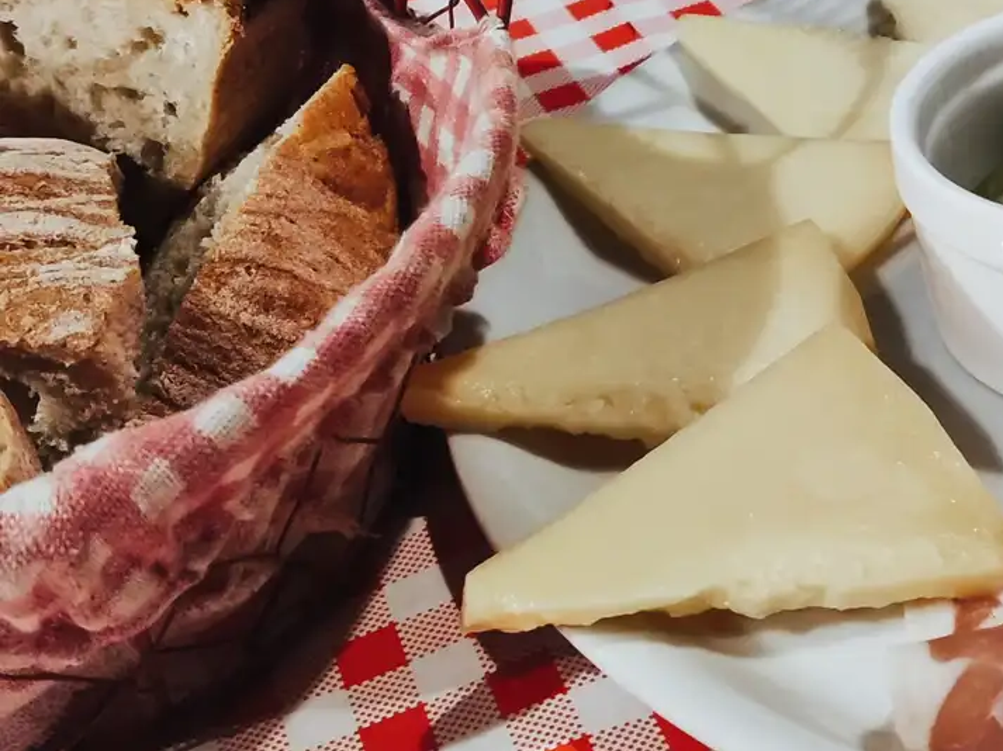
Give me the depth of the triangular cheese wedge at (768, 509).
Estimated at 40.0 cm.

Need the triangular cheese wedge at (768, 509)'s length.
I'd say 8.9 cm.

Using depth, how far is the crusty bread loaf at (269, 251) from the triangular cheese wedge at (768, 509)?
Looks like 10.6 cm.

